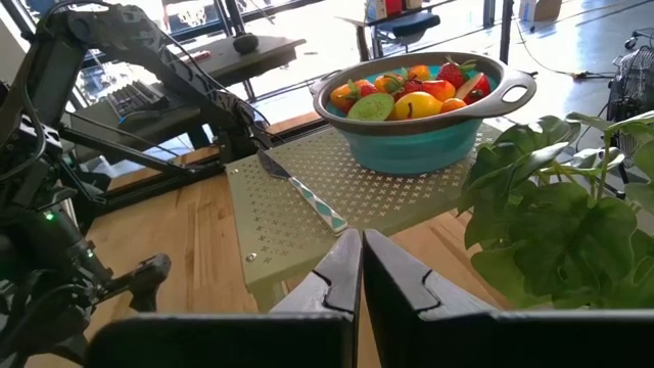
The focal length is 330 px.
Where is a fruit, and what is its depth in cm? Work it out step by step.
Position in the image: (453, 72)
Edge pixels: (444, 64), (466, 75)
Size in the image = sqrt((466 - 444)^2 + (75 - 64)^2) = 25 px
Actual size: about 2.7 cm
Distance from the camera = focal length * actual size / size in the image = 330 * 2.7 / 25 = 35.6 cm
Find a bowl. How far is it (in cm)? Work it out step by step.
Position in the image: (414, 146)
Edge pixels: (337, 129), (535, 89)
Size in the image = sqrt((535 - 337)^2 + (129 - 89)^2) = 202 px
Actual size: about 17.2 cm
Distance from the camera = focal length * actual size / size in the image = 330 * 17.2 / 202 = 28.1 cm
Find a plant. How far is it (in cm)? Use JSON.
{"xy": [566, 255], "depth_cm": 20.5}
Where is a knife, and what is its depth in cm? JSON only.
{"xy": [332, 219], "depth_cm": 30.3}
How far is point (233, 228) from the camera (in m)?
0.588
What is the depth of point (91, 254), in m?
0.379
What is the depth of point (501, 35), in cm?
302.2
